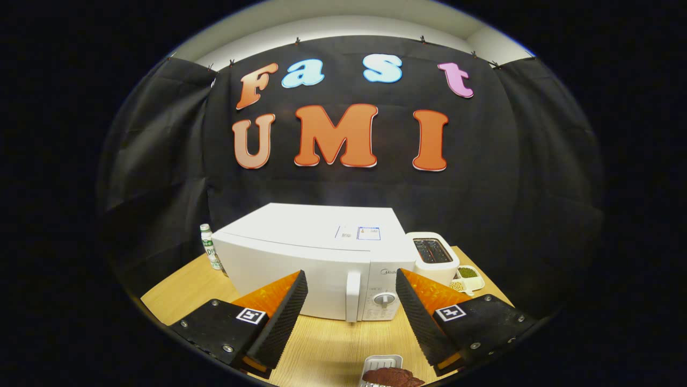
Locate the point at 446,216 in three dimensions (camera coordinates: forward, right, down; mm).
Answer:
(687, 431, 79)

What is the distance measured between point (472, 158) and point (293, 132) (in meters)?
0.783

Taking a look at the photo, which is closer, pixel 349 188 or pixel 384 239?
pixel 384 239

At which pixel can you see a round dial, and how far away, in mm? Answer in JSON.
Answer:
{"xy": [384, 300], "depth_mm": 278}

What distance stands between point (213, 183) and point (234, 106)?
0.523 m

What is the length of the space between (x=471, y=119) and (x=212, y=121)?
137.2 centimetres

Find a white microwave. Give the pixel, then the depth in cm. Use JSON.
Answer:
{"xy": [316, 257], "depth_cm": 25.7}

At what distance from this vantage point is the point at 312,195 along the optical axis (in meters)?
0.732

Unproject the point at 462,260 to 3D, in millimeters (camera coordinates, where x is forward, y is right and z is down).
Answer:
(521, 427, 258)

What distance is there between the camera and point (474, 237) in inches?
26.76

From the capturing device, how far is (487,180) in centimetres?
61.3

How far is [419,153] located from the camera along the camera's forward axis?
0.640 meters

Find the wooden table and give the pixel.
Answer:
(327, 344)

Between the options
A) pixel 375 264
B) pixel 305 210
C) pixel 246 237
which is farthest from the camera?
pixel 305 210

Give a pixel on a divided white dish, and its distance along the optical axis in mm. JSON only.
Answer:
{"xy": [468, 282], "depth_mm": 379}

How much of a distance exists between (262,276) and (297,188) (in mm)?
505

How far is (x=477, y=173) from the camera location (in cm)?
61.8

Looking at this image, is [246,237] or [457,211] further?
[457,211]

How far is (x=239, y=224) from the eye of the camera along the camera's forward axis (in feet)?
1.129

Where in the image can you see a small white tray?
(375, 365)

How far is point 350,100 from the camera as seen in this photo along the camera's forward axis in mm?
607

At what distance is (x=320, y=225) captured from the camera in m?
0.358

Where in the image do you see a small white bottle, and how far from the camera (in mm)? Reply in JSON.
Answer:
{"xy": [210, 247], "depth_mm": 440}
